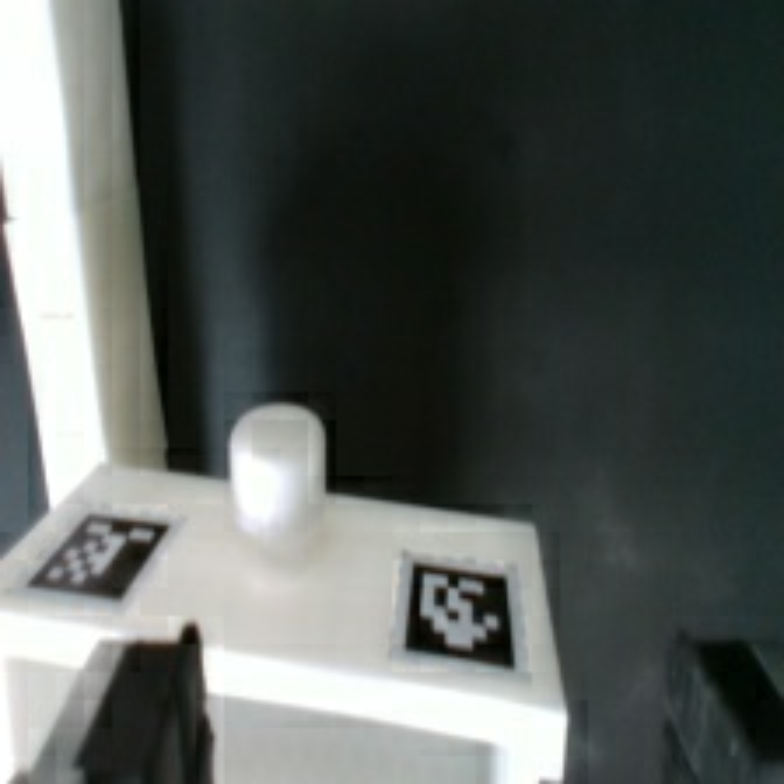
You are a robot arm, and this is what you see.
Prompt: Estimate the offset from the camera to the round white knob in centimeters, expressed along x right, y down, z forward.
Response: (-2.2, 0.9, 10.3)

